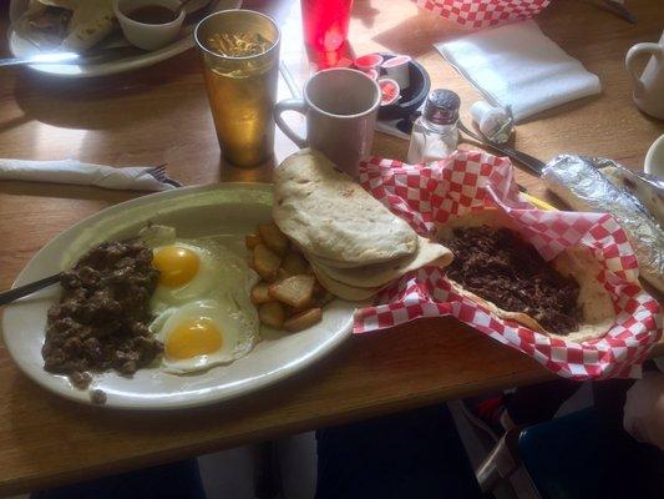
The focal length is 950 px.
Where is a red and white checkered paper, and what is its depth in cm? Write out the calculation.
Location: (541, 231)
Endpoints: (361, 181), (655, 341)
Apparent span = sqrt((655 - 361)^2 + (341 - 181)^2) = 335 px
Physical span ≈ 26.1 cm
Distance from the camera = focal length * physical span / apparent span = 950 * 26.1 / 335 = 74.0 cm
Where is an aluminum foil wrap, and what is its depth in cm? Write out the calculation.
Location: (612, 201)
Endpoints: (556, 156), (663, 257)
Apparent span = sqrt((663 - 556)^2 + (257 - 156)^2) = 147 px
Physical span ≈ 12.3 cm
Distance from the camera = focal length * physical span / apparent span = 950 * 12.3 / 147 = 79.5 cm
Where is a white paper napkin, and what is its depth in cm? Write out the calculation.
Location: (520, 69)
Endpoints: (436, 44), (599, 91)
Apparent span = sqrt((599 - 436)^2 + (91 - 44)^2) = 170 px
Physical span ≈ 17.0 cm
Distance from the camera = focal length * physical span / apparent span = 950 * 17.0 / 170 = 95.0 cm
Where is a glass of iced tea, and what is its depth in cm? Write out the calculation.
Location: (241, 81)
Endpoints: (234, 10), (248, 166)
Apparent span = sqrt((248 - 234)^2 + (166 - 10)^2) = 157 px
Physical span ≈ 13.2 cm
Distance from the camera = focal length * physical span / apparent span = 950 * 13.2 / 157 = 79.9 cm
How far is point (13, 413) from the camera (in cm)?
68.0
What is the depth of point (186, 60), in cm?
94.5
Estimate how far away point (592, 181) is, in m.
0.806
